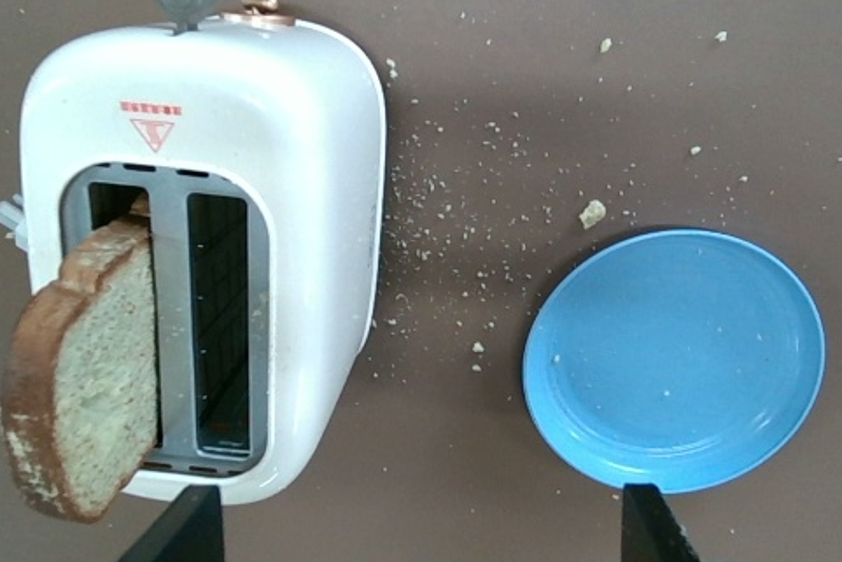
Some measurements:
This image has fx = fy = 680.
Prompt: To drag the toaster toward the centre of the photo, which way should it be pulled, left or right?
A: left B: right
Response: B

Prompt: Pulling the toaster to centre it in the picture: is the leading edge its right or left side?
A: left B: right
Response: B

